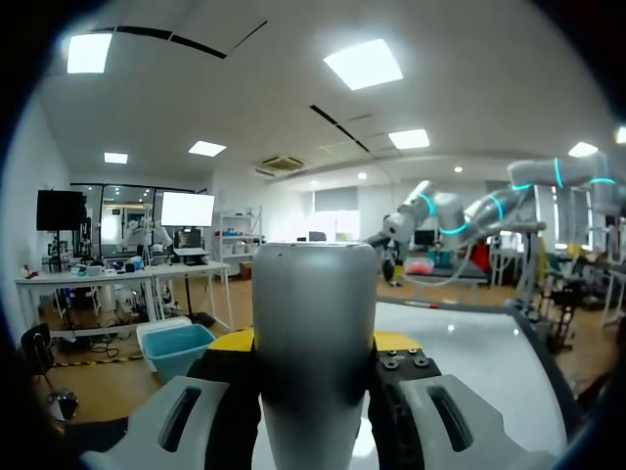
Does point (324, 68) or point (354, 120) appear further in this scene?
point (354, 120)

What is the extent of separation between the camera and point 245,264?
175.27 inches

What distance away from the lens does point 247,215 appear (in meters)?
4.91

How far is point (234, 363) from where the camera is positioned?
0.228ft

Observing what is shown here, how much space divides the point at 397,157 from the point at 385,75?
7.742 ft

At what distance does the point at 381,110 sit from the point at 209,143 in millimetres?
2781

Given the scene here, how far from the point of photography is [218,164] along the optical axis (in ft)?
13.35

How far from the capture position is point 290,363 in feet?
0.23

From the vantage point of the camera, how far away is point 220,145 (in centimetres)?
309.8

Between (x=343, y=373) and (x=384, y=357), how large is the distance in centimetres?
1.8

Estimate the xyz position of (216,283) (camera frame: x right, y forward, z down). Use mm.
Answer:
(-2119, 3916, 858)

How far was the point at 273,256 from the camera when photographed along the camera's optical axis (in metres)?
0.07

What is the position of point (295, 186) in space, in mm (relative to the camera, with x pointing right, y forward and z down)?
(-639, 5823, -1614)

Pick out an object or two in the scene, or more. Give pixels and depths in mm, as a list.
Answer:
- silver probe (313,305): 67 mm

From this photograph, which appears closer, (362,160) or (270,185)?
(362,160)

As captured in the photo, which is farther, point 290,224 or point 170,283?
point 290,224

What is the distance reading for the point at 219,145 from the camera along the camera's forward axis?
3076 millimetres

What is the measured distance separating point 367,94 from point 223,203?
4.03 m
